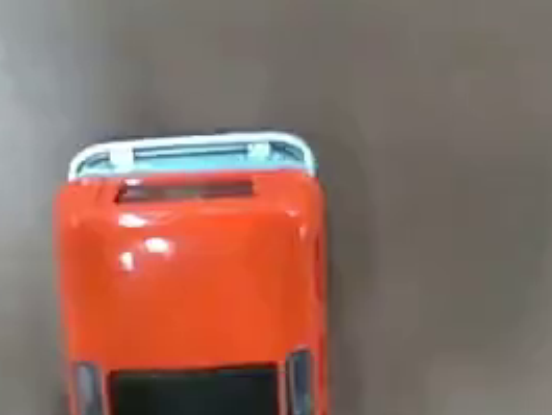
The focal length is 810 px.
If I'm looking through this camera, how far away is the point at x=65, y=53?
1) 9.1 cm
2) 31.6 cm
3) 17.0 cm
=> 3
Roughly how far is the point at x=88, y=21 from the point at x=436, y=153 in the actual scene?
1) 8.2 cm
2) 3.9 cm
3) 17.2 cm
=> 1
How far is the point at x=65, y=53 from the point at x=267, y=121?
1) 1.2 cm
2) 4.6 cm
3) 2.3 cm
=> 2
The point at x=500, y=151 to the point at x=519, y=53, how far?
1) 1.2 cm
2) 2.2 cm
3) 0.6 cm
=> 2
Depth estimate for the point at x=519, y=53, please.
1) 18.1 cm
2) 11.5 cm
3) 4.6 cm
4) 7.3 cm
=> 1
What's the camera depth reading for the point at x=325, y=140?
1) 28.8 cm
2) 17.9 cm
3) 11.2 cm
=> 2
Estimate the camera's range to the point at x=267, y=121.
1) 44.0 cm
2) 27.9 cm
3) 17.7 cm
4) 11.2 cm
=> 3
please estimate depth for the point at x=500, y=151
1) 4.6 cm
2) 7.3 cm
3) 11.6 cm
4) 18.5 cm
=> 4
